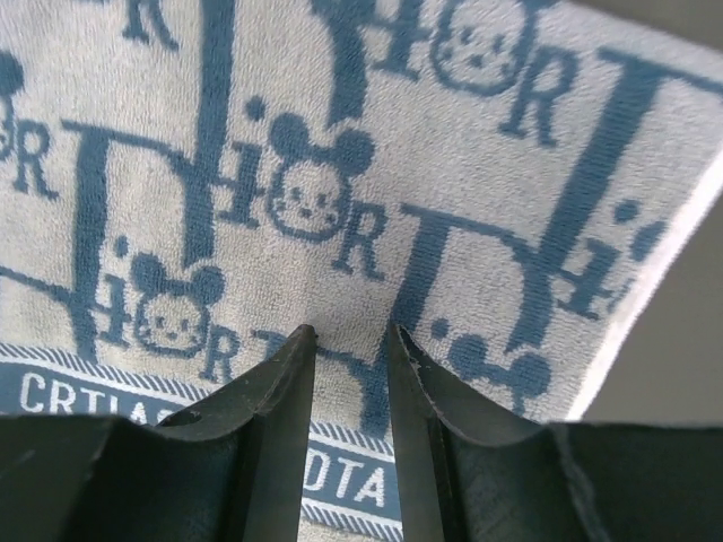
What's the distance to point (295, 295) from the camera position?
14.8 centimetres.
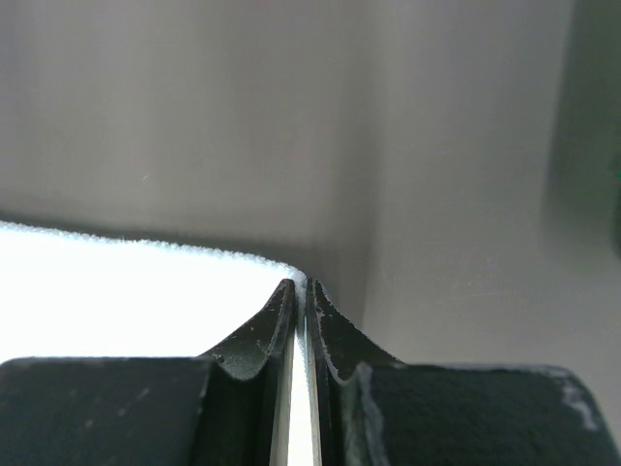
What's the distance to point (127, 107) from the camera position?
16.9 centimetres.
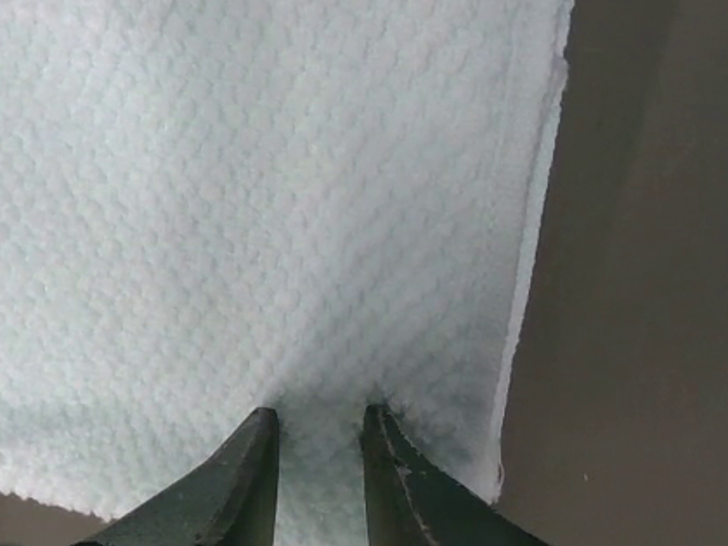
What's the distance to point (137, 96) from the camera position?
14.0 centimetres.
